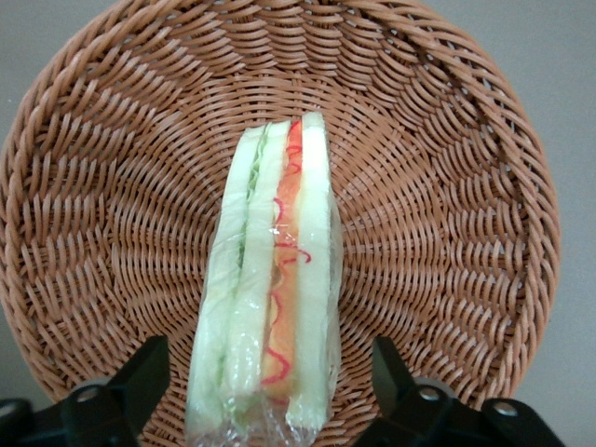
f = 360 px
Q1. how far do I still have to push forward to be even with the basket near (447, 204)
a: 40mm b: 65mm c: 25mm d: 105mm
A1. b: 65mm

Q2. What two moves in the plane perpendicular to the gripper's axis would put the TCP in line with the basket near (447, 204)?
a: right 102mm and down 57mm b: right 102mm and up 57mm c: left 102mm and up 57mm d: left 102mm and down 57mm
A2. b: right 102mm and up 57mm

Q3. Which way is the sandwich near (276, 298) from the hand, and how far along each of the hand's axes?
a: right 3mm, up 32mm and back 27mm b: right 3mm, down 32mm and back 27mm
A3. a: right 3mm, up 32mm and back 27mm

